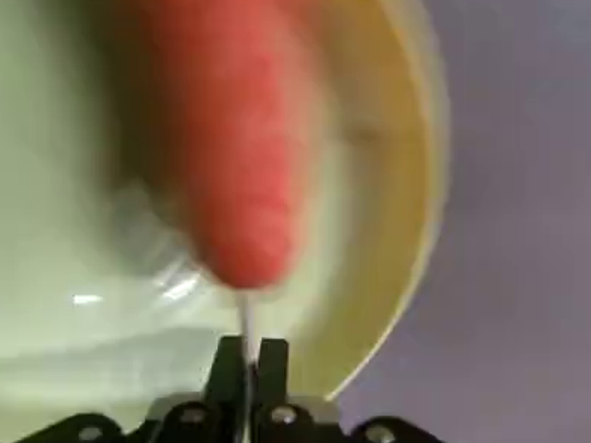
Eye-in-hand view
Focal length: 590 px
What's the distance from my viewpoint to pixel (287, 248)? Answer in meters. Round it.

0.16

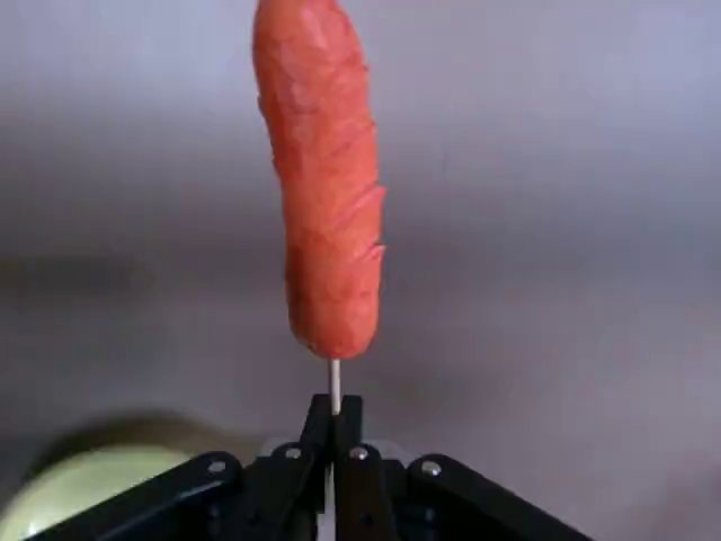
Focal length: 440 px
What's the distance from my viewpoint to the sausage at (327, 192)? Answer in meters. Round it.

0.11

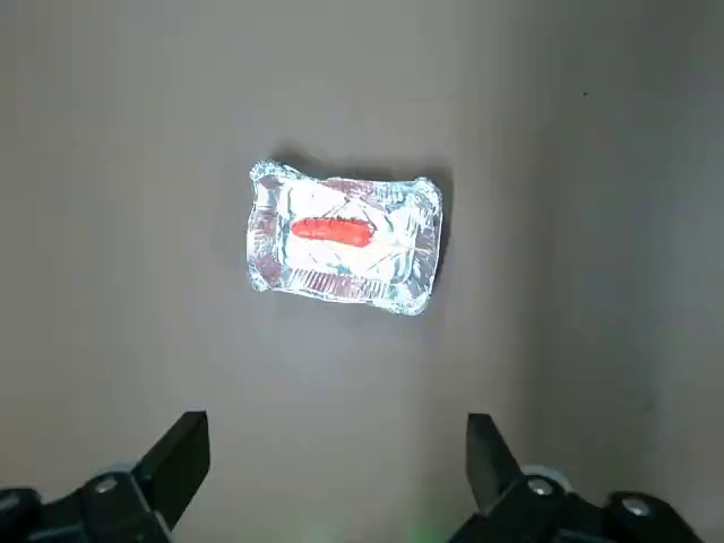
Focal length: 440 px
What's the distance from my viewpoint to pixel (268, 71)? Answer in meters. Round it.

0.53

